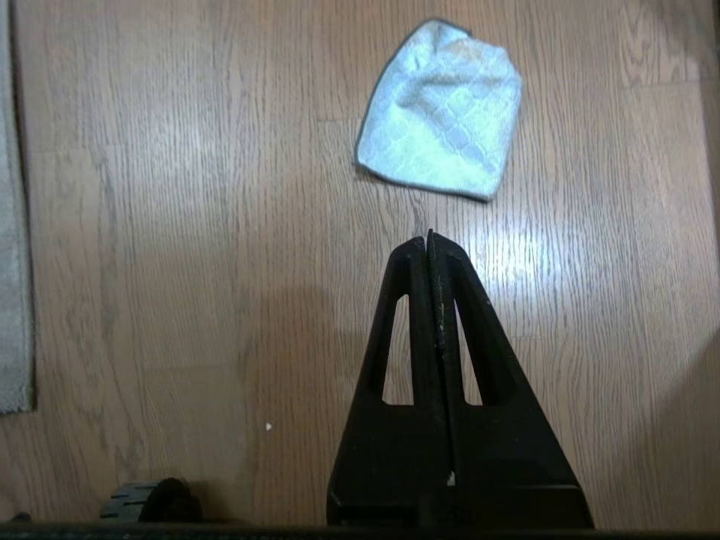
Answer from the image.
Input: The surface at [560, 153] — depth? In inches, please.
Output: 23.2 in, roughly.
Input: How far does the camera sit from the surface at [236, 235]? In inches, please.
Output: Around 24.5 in.
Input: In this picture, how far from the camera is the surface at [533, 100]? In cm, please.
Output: 59.3 cm, roughly.
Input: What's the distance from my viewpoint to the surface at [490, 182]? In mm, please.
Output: That's 576 mm.
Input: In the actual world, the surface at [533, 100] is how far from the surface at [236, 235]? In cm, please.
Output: It comes to 41.3 cm.
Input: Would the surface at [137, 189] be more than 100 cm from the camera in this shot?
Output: No.
